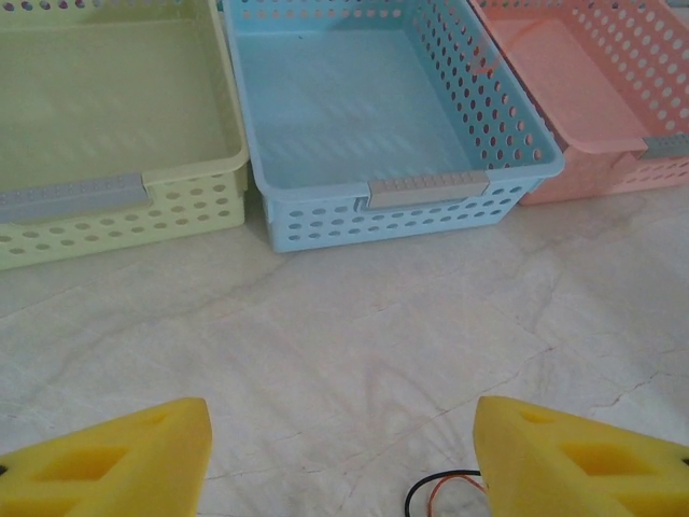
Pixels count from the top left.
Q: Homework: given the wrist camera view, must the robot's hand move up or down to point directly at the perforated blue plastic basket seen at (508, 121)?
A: Up.
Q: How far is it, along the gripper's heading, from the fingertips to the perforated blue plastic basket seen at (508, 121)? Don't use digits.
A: Twenty-eight centimetres.
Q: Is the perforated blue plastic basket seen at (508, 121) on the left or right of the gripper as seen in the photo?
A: Right.
